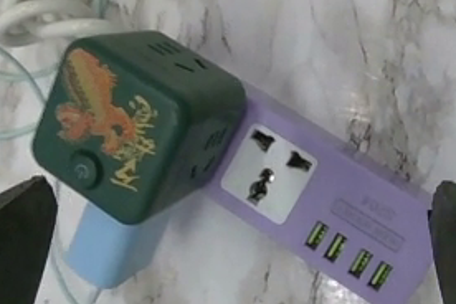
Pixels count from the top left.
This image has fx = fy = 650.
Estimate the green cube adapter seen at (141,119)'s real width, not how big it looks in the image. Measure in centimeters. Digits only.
7.4

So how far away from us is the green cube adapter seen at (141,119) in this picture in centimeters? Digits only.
22.9

